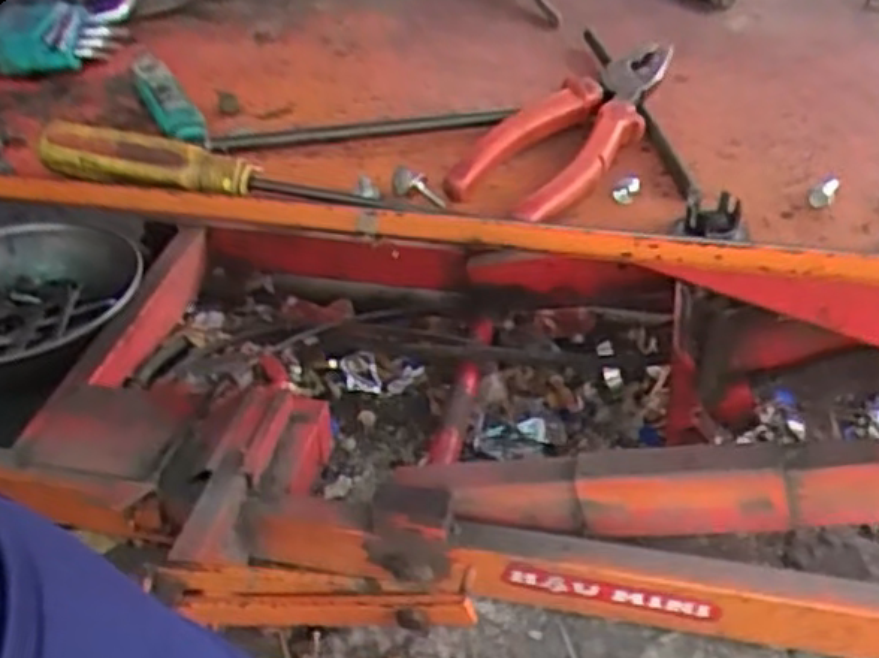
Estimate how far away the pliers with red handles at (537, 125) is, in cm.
49.6
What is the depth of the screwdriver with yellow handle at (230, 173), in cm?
46.1
